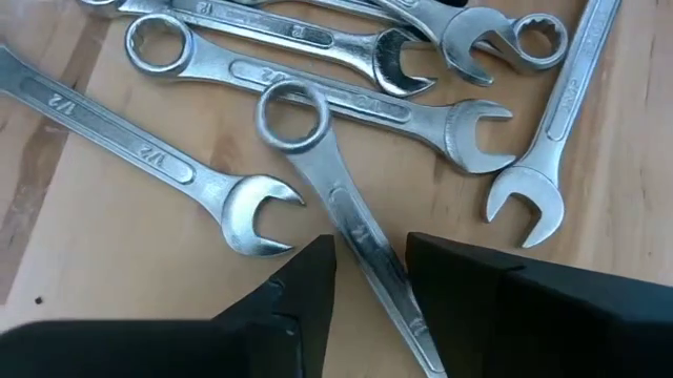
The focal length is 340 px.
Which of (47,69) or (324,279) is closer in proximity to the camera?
(324,279)

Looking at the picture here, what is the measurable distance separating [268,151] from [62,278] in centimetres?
7.3

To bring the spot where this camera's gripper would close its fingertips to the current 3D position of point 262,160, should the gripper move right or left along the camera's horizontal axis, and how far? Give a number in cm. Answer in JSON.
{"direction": "left", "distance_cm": 3.5}

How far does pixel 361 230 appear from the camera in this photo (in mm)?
104

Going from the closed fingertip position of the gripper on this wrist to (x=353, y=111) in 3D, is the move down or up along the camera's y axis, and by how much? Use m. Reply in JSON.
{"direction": "up", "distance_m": 0.045}

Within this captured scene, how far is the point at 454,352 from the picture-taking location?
72mm

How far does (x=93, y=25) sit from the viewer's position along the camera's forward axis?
11.3 cm

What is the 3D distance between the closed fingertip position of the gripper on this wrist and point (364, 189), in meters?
0.02

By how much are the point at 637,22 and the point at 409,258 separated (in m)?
0.12

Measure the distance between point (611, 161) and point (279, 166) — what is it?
10.9 cm

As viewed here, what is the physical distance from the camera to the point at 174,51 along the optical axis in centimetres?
11.3

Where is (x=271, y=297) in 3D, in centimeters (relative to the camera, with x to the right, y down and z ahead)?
(-1.3, 2.0, 6.4)

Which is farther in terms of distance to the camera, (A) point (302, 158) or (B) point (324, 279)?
(A) point (302, 158)

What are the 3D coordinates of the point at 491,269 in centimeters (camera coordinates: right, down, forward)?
(2.9, 1.5, 6.4)

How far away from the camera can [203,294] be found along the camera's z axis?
0.339 feet

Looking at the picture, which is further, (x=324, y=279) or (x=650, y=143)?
(x=650, y=143)

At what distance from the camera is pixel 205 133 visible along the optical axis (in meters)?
0.11

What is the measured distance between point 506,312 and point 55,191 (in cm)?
12.7

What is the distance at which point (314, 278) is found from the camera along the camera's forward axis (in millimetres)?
75

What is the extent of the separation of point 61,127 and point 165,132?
0.105ft

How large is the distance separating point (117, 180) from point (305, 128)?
0.201 ft

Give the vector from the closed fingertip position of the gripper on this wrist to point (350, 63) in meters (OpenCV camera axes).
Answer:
(-0.006, -0.062, 0.004)

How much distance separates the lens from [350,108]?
110 mm

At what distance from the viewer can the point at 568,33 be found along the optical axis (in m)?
0.12

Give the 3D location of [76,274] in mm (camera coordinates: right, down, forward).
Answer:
(-80, 25, 102)
